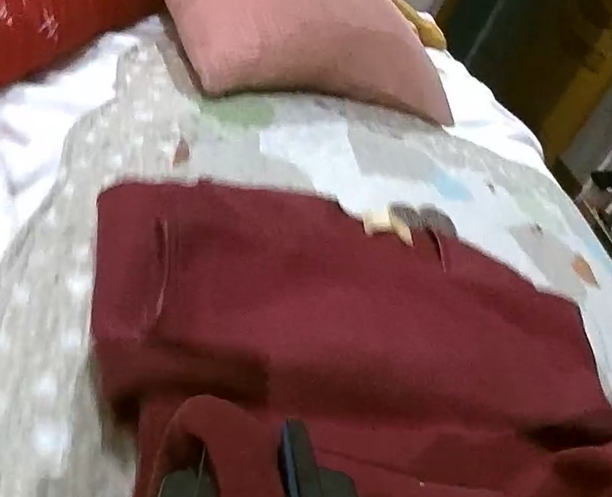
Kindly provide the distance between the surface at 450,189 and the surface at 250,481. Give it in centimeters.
47.8 centimeters
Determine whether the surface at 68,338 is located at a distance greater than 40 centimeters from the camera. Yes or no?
no
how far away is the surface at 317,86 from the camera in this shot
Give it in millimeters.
527 millimeters
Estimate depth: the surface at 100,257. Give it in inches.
9.4 inches
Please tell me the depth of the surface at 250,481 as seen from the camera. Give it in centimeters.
8.8 centimeters
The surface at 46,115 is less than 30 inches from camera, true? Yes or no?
yes
